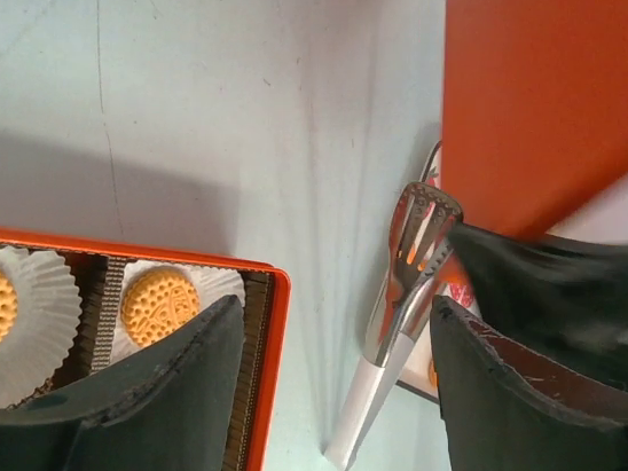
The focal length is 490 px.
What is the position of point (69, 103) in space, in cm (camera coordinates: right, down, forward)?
(-12.7, -6.9, 26.4)

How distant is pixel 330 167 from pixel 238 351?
0.941 ft

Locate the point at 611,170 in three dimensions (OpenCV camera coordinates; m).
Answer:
(0.125, -0.027, 0.199)

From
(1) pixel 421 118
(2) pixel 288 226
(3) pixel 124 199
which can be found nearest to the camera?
(3) pixel 124 199

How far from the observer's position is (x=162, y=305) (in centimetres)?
30.2

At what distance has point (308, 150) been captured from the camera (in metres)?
0.392

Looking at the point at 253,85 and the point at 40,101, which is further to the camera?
the point at 253,85

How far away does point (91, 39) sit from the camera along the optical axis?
10.54 inches

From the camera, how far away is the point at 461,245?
10.62 inches

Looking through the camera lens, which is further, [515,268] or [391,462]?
[391,462]

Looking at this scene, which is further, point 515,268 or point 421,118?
point 421,118

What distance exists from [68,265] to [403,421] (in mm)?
419

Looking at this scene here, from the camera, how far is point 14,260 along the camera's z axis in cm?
23.8

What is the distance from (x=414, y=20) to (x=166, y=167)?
305 mm

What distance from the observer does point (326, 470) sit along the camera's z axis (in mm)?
451

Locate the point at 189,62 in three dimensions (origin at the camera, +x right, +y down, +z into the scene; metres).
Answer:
(-0.077, -0.107, 0.310)

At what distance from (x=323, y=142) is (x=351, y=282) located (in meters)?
0.130

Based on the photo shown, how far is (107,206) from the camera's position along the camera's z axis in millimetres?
283

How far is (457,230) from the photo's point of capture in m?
0.276

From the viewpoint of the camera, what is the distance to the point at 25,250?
23.6 centimetres

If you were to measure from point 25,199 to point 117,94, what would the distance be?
7.5cm

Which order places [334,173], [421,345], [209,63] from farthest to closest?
[421,345]
[334,173]
[209,63]

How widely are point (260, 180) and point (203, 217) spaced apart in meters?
0.054
